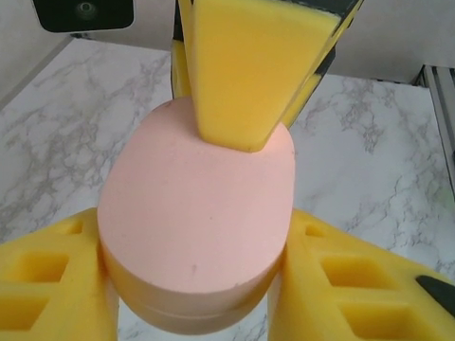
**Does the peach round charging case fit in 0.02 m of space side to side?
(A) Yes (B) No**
(B) No

